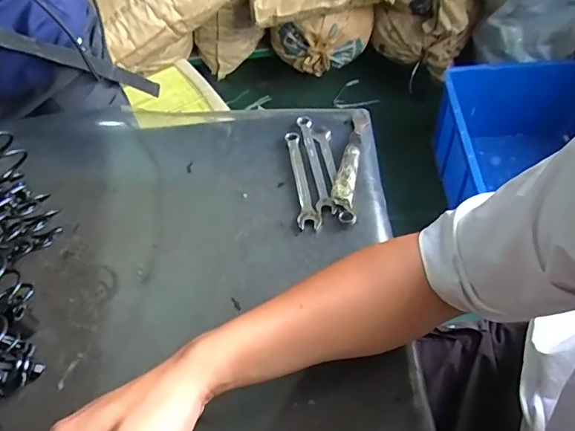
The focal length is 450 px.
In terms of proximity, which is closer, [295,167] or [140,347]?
[140,347]

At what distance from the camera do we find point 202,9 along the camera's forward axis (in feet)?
4.626

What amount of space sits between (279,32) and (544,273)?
141.1 centimetres

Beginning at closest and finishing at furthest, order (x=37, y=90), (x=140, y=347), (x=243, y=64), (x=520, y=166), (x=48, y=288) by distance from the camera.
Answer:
(x=140, y=347)
(x=48, y=288)
(x=37, y=90)
(x=520, y=166)
(x=243, y=64)

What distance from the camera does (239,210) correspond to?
545 millimetres

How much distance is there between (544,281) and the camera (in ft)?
1.043

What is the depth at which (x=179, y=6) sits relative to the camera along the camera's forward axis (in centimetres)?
138.7

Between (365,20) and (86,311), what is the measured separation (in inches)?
52.39

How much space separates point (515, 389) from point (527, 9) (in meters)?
1.160

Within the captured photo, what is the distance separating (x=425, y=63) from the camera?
1508 millimetres

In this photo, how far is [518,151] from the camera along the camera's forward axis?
1.415m

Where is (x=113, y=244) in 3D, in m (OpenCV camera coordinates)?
(-0.205, 0.034, 0.524)

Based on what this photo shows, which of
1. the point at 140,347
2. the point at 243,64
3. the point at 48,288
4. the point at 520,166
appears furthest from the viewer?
the point at 243,64

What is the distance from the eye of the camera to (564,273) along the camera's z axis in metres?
0.305

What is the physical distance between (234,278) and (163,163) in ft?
0.666

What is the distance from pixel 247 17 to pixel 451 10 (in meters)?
0.658

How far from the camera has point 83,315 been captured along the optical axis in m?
0.478

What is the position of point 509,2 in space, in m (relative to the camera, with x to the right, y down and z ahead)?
(0.624, -0.597, 1.251)

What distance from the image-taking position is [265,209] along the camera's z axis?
53.9 cm

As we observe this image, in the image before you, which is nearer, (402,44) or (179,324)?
(179,324)

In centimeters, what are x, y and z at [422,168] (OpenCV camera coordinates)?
(49.7, -17.4, 164.4)

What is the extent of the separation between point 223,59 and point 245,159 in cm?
116.9

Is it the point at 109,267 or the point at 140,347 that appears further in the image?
the point at 109,267
